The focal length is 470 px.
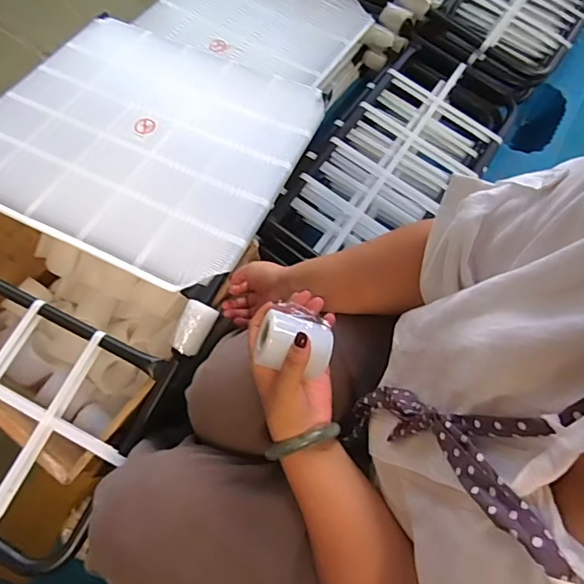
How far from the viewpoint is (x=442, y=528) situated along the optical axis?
33.1 cm

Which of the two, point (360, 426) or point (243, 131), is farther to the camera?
point (243, 131)

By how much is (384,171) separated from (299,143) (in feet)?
0.595

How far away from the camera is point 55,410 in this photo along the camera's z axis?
63.1 cm

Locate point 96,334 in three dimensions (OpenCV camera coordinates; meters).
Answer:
(-0.269, 0.054, 0.655)

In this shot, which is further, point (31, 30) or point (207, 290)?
point (31, 30)

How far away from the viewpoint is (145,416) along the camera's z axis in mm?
620

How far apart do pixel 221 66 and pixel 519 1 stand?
2.309ft

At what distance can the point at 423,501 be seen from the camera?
1.240ft

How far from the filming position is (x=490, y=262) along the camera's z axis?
361 millimetres

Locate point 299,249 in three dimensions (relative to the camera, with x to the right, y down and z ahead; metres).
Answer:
(0.013, -0.081, 0.834)

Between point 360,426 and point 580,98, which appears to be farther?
point 580,98

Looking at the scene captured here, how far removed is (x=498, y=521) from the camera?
0.263m

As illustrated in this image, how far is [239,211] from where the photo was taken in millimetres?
718

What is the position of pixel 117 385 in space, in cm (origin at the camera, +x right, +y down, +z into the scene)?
(-28.4, 14.4, 78.9)

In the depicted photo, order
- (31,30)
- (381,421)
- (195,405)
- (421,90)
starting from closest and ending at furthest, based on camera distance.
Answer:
(381,421) → (195,405) → (421,90) → (31,30)

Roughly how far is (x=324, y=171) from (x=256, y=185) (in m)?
0.216

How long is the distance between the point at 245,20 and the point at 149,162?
448 mm

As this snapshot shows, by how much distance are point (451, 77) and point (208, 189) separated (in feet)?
1.970

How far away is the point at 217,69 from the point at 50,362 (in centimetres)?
60.2

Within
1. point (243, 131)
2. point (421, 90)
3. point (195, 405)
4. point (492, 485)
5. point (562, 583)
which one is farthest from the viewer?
point (421, 90)

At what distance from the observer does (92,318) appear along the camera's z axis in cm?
88.6

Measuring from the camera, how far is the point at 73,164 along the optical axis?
73.6 centimetres
